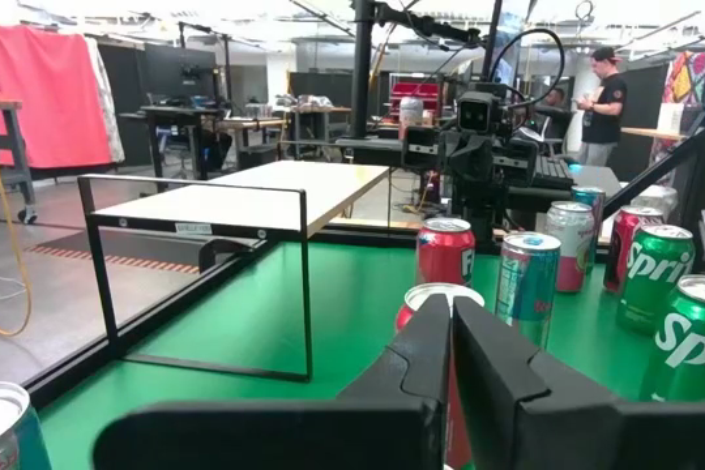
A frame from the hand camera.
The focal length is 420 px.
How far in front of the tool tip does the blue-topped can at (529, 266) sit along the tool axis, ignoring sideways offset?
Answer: Roughly 245 millimeters.
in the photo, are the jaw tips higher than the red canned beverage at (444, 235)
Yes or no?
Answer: No.
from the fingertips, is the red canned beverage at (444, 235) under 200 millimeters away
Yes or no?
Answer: No.
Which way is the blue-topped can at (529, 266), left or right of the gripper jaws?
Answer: Right.
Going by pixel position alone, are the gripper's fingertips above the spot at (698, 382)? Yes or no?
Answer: Yes.
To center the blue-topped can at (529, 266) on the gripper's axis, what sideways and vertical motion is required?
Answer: Right by 92 millimeters and down by 95 millimeters.
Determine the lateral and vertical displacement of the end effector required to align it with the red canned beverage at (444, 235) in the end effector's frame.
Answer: Right by 23 millimeters and down by 96 millimeters.
